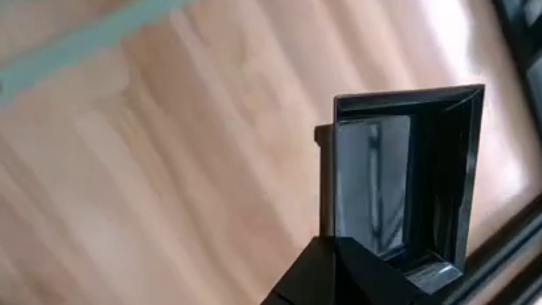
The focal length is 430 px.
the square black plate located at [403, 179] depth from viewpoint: 0.125 metres
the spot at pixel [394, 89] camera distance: 0.338 metres
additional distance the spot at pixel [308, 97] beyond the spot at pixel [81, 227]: 0.051 metres
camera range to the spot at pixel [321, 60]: 0.314 metres
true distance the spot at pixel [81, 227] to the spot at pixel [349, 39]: 0.222 metres
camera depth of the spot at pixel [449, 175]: 0.126 metres
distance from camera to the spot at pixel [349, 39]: 0.321 metres
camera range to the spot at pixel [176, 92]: 0.278 metres
